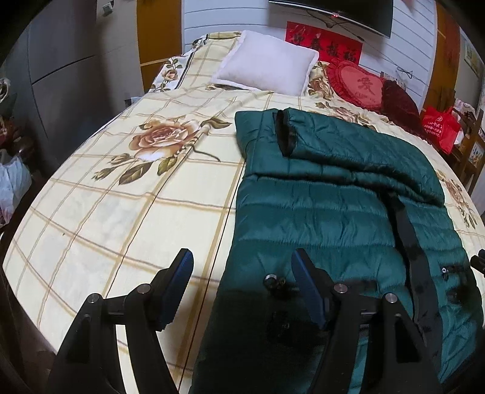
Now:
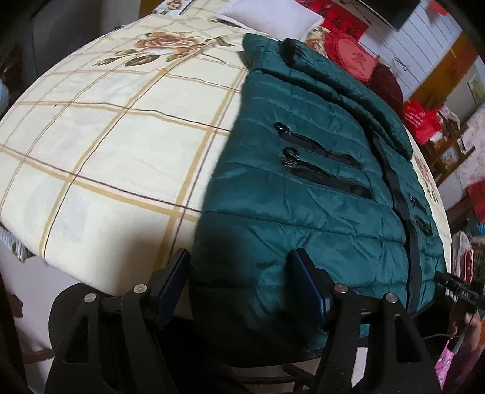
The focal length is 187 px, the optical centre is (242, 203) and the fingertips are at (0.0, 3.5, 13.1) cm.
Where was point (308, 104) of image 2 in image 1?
[314, 210]
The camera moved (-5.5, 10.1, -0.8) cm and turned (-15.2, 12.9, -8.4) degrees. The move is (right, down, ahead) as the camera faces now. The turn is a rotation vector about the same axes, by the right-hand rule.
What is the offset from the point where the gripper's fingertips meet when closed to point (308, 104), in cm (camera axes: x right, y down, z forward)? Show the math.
Same point in image 1: (314, 210)
Lens distortion: too large to triangulate
Depth ≈ 21.9 cm
Right of the camera ≈ 9.1 cm
Down from the camera ≈ -13.5 cm
From the fingertips = (right, down, depth) - fingertips = (9.1, -13.5, 21.9) - (0.0, 3.5, 13.1) = (9.1, -17.0, 8.8) cm
Is that point where the fingertips would close? no
